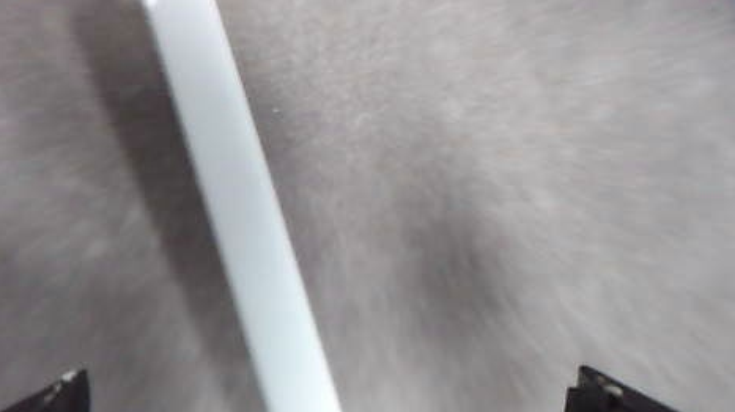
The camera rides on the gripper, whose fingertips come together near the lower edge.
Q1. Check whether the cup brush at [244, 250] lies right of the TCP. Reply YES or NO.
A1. NO

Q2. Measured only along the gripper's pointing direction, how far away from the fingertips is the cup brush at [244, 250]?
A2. Around 67 mm

